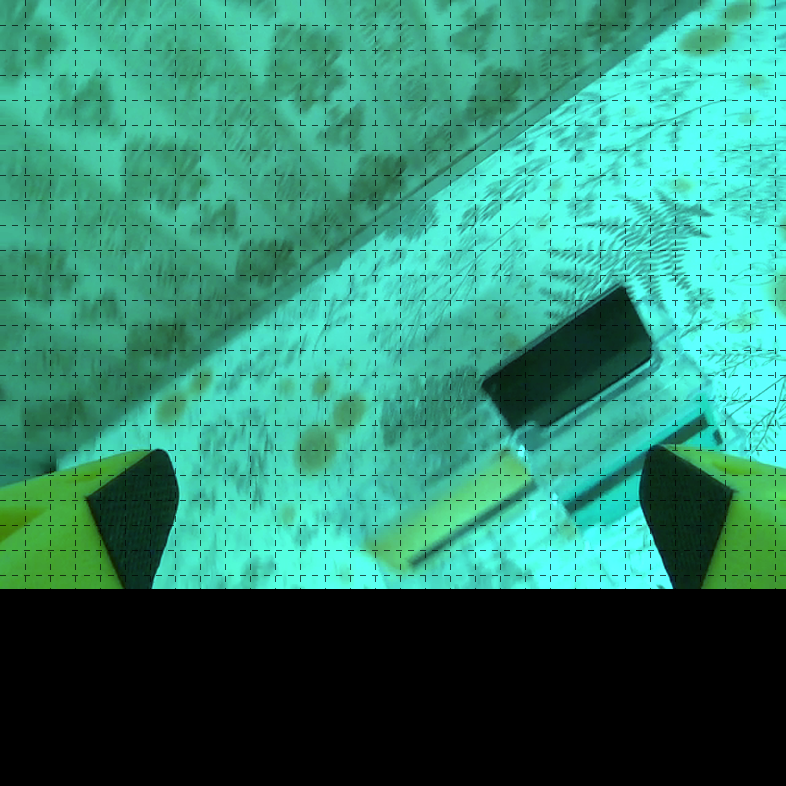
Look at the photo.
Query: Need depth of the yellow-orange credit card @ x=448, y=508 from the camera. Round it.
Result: It's about 25 centimetres away.
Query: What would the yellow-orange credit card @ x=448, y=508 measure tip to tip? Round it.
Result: Best guess, 9 centimetres.
